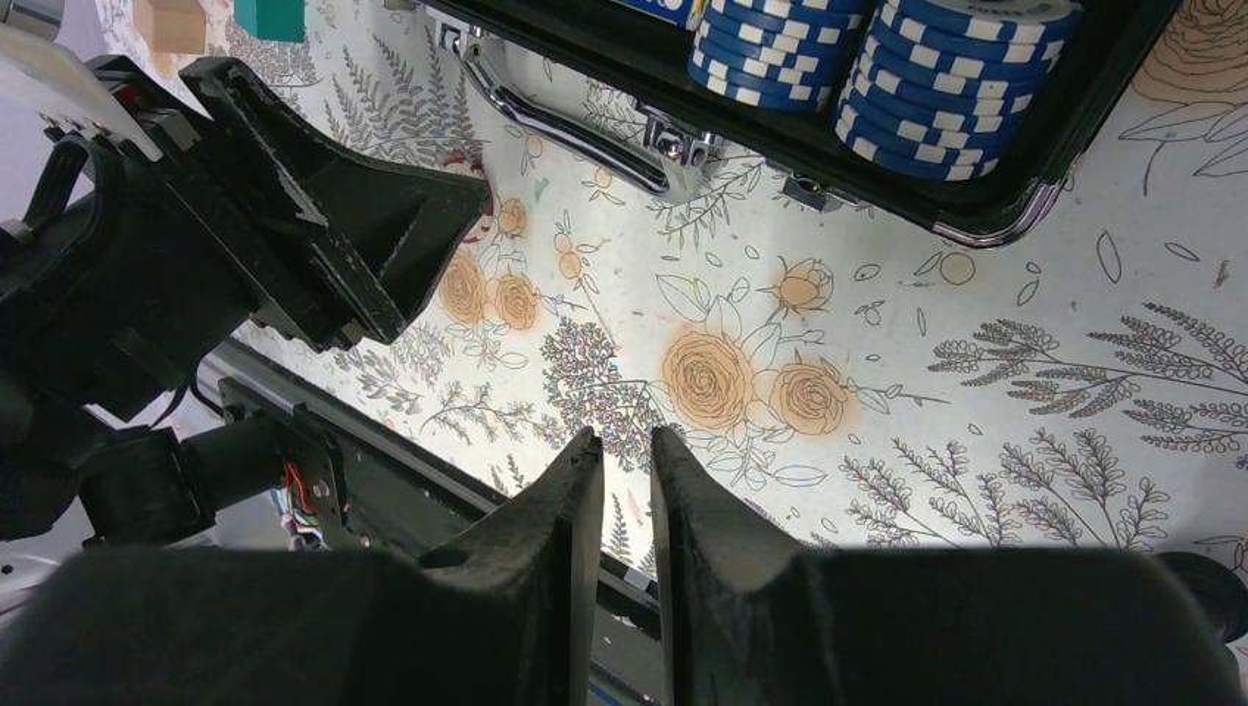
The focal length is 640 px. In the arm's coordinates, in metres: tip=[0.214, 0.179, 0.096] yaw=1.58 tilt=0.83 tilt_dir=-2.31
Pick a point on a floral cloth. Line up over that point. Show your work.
Floral cloth: at (933, 396)
Where the gripper would land: (799, 341)
Offset right in the picture ≈ 0.045 m
Offset up in the picture ≈ -0.009 m
Picture right, in the arm's axes = (cos(yaw), sin(yaw)) = (cos(1.58), sin(1.58)) = (-0.009, 1.000)
Picture up, in the arm's axes = (-sin(yaw), cos(yaw)) = (-1.000, -0.009)
Move = offset right × picture right + offset up × picture up = 0.045 × (-0.009, 1.000) + (-0.009) × (-1.000, -0.009) = (0.009, 0.045) m
Target = tip + move = (0.214, 0.179) + (0.009, 0.045) = (0.223, 0.224) m
Distance to move = √(0.009² + 0.045²) = 0.046 m
Lined up to begin with (within 0.02 m)? 0.046 ≥ 0.02, so no
